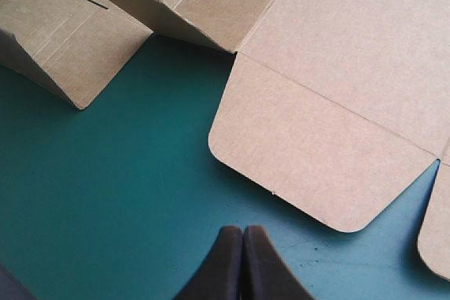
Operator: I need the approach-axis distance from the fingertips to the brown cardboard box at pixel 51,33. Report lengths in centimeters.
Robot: 29.1 centimeters
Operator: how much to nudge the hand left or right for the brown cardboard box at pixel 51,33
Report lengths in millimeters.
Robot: left 181 millimeters
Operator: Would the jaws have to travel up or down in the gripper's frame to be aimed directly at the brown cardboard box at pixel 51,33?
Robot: up
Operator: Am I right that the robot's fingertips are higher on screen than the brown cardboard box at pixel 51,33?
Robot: no
